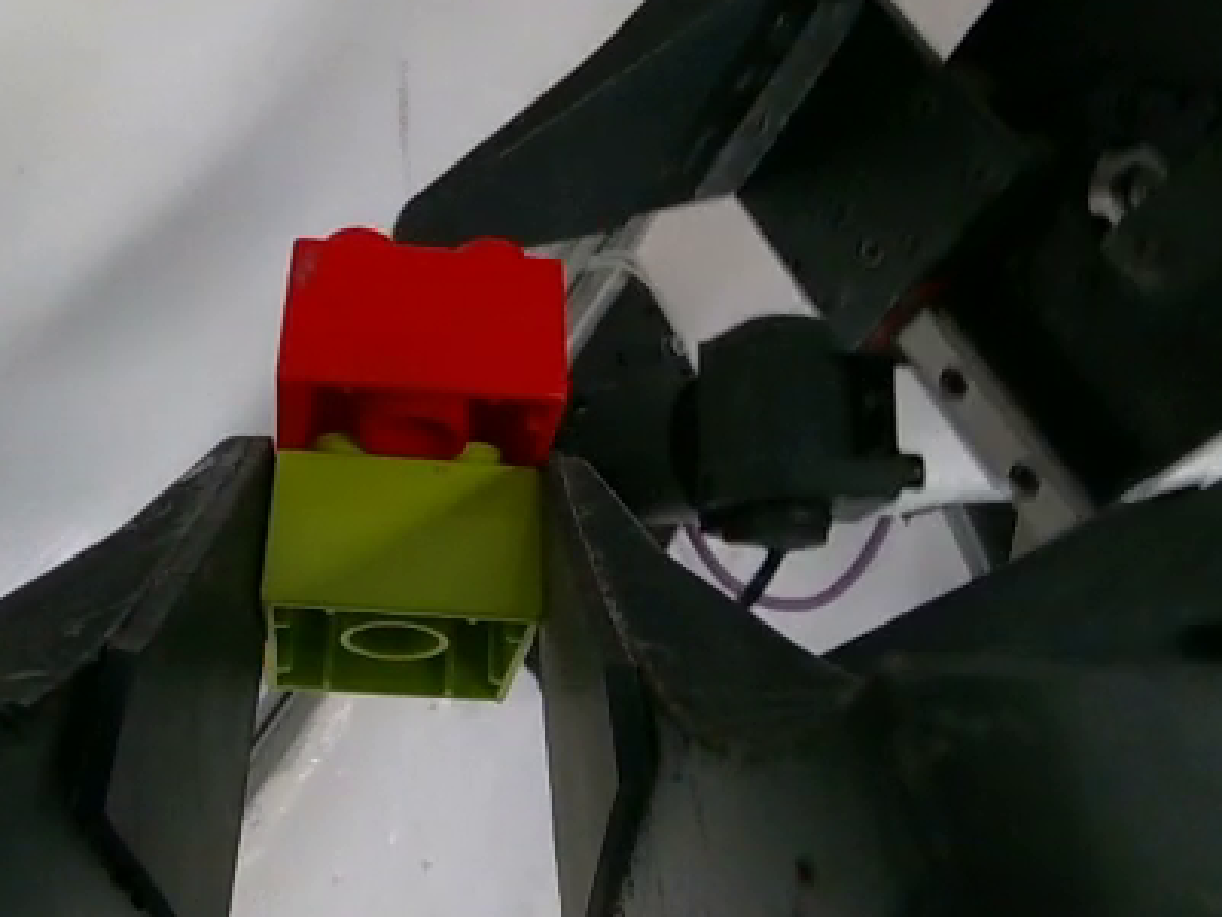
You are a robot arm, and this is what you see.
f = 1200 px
Q1. The yellow-green lego at (406, 568) needs to end up where the red lego at (422, 348) is; how far left/right, up/down and forward/back should it go by the camera's axes?
A1. 0.2 centimeters to the right, 2.4 centimeters up and 0.1 centimeters forward.

Q2. Is the red lego at (422, 348) narrow enough to be grasped by fingers that can open only to 5 centimeters? Return a boolean.
A2. True

